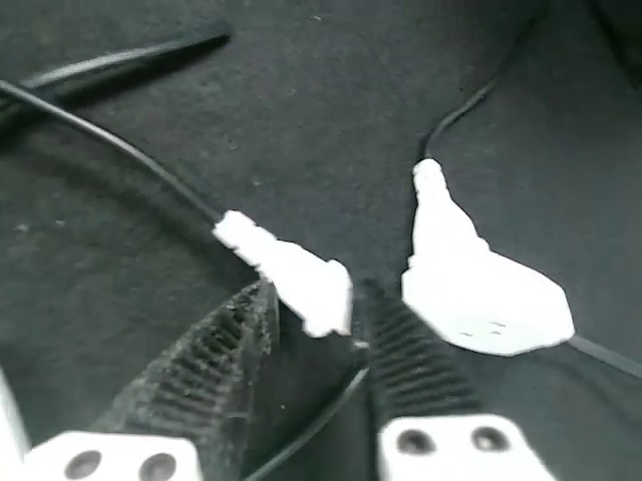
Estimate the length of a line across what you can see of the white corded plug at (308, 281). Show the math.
Physical size ≈ 4.3 cm
Opposite edges: (244, 214), (349, 325)
Size in the image = √((349 − 244)² + (325 − 214)²) = 153 px
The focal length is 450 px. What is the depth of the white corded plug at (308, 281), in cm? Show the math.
Distance from the camera = focal length × physical size ÷ size in the image = 450 × 4.3 ÷ 153 = 12.6 cm
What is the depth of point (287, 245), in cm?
12.7
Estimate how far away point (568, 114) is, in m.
0.210
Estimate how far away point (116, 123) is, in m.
0.121
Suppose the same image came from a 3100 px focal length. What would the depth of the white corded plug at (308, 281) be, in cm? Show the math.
Distance from the camera = focal length × physical size ÷ size in the image = 3100 × 4.3 ÷ 153 = 87.1 cm
